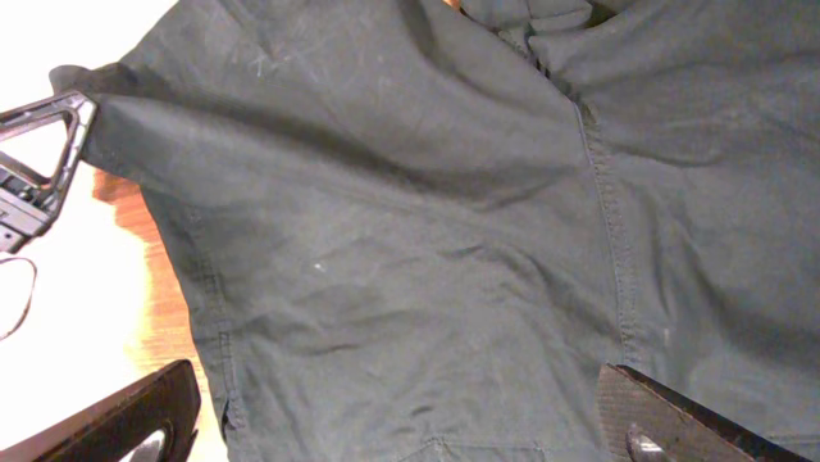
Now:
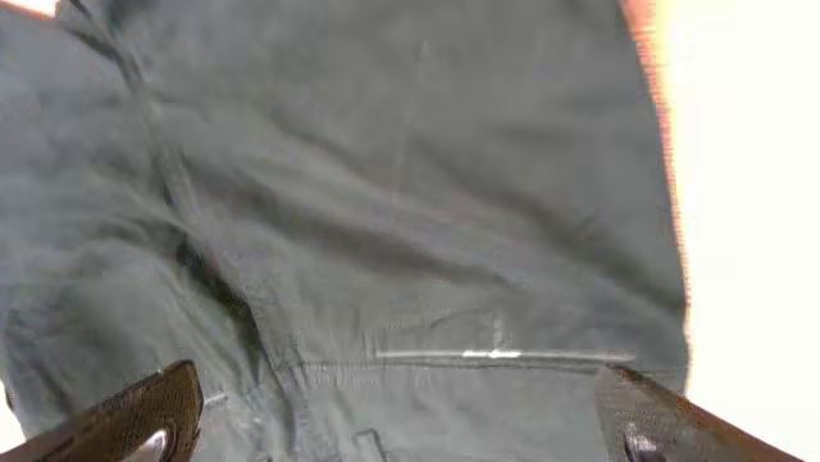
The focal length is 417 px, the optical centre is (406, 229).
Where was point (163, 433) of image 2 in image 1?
on the gripper
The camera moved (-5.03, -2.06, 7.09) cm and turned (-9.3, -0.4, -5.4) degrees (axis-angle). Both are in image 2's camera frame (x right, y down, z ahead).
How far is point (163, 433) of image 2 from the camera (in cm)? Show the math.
Same point in image 1: it moves with the camera, so can't triangulate
Depth by eye ~ 8.0 cm
